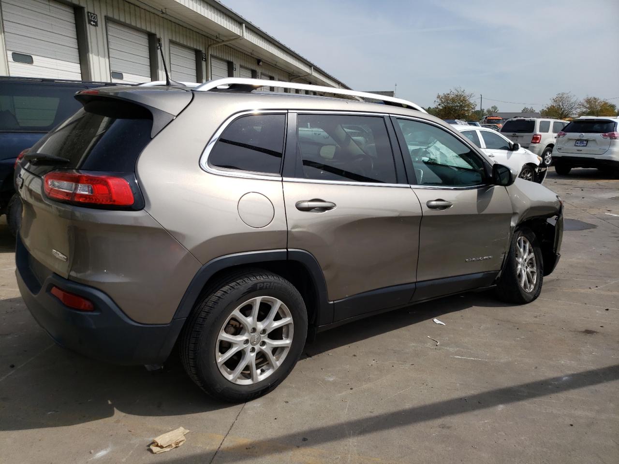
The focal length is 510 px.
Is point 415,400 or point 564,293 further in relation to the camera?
point 564,293

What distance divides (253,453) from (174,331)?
72cm

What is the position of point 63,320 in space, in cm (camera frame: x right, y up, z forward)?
(-121, -43, 252)

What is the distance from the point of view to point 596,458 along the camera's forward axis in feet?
8.34

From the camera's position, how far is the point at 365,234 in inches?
130

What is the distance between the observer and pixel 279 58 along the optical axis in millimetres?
20141

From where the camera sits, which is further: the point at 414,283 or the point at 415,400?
the point at 414,283

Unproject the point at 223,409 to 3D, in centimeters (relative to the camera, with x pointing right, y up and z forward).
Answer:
(-49, -101, 292)

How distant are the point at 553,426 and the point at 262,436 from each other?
1.59 m

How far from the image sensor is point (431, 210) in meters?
3.68

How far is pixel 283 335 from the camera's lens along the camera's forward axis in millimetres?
3064

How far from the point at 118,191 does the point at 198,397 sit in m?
1.34

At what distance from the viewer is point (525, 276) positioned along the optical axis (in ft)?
15.5

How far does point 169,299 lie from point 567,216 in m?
9.14

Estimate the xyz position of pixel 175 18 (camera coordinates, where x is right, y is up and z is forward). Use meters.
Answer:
(-3.44, 5.49, 13.18)

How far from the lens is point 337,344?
151 inches

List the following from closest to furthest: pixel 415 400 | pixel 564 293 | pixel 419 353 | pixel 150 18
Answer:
pixel 415 400, pixel 419 353, pixel 564 293, pixel 150 18

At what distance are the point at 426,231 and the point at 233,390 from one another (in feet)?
5.72

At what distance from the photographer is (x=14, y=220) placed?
228 inches

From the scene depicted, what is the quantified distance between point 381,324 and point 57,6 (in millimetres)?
9199

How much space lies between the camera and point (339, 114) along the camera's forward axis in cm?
340

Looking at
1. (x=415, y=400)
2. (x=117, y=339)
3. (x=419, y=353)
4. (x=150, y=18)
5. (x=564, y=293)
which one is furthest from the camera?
(x=150, y=18)

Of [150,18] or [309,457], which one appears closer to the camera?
[309,457]
